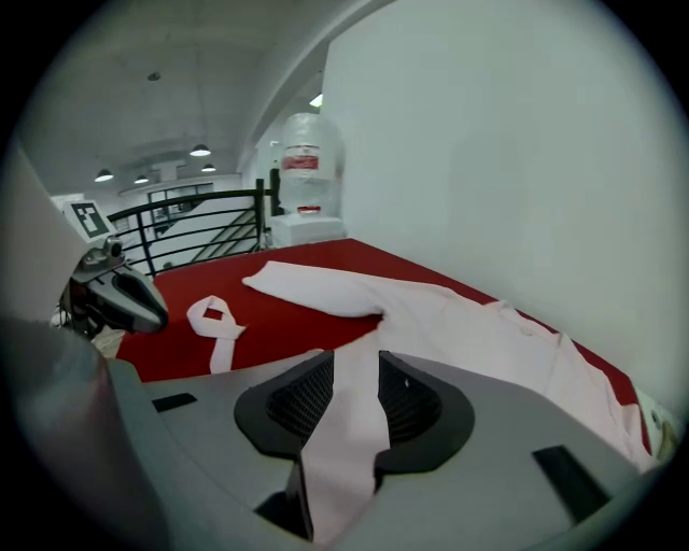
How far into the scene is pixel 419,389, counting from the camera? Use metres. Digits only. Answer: 0.064
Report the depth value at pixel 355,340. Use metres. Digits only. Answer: 0.214
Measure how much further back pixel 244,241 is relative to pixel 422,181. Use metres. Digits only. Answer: 2.080
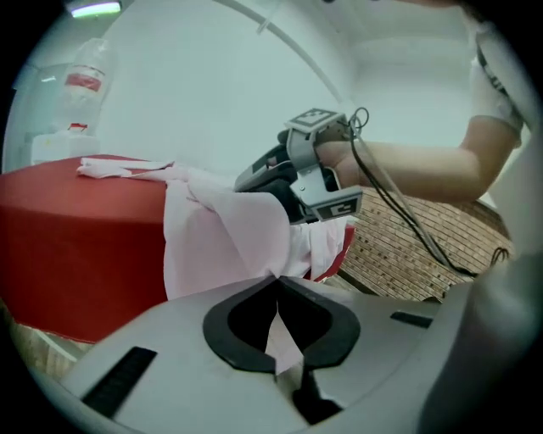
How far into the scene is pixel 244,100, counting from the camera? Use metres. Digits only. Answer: 0.711
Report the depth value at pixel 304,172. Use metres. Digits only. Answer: 0.136
